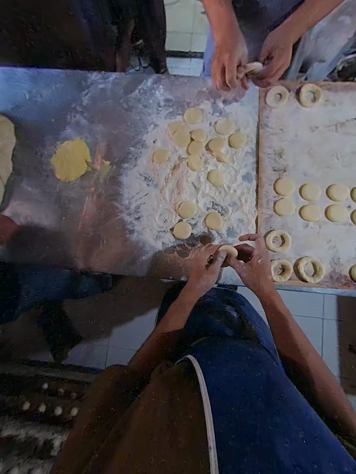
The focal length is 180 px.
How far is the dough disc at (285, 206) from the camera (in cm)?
49.0
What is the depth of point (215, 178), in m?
0.503
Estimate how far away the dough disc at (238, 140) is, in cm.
52.9
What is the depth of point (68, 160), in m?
0.527
